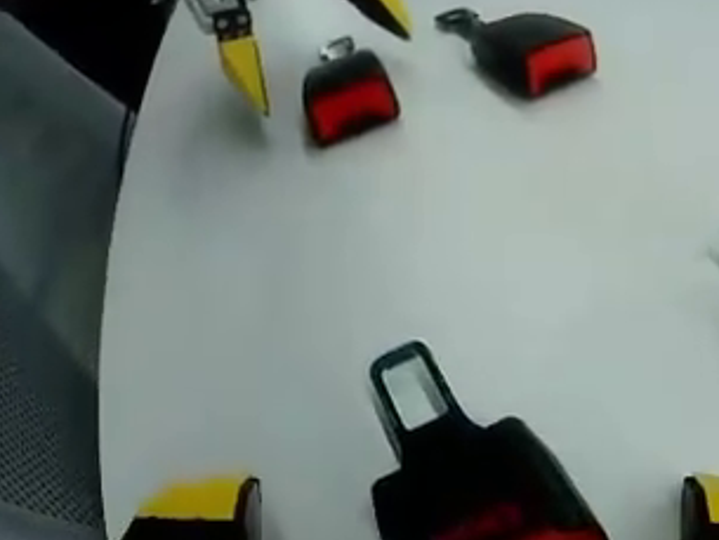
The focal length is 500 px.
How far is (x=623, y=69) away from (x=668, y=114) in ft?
0.173

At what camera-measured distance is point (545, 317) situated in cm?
16.2

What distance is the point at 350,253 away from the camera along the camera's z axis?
216mm

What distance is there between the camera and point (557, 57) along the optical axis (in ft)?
0.762

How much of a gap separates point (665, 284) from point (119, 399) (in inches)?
9.35

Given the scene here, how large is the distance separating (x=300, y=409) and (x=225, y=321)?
0.064 metres

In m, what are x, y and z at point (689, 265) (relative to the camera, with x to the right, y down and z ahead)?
(0.118, -0.002, 0.151)

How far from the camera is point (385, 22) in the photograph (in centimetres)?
29.2

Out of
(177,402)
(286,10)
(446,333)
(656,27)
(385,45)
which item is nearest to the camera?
(446,333)

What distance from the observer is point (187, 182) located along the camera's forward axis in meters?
0.318

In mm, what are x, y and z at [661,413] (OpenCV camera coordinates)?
(88, 44, 125)

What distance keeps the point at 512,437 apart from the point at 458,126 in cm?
18.1

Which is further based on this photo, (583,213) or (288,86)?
(288,86)

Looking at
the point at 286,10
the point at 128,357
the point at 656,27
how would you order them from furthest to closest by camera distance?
the point at 286,10 > the point at 656,27 > the point at 128,357

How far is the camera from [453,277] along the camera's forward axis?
0.188 metres

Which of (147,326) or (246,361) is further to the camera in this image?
(147,326)

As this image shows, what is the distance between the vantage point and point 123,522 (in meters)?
0.168

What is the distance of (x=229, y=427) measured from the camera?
18.0 centimetres

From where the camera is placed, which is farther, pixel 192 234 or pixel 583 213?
pixel 192 234

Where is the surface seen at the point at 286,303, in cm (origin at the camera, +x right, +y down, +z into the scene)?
(-3.1, 1.4, 21.1)

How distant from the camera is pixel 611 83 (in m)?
0.235

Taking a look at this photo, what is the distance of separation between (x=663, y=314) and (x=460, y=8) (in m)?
0.325

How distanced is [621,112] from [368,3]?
17.0 centimetres
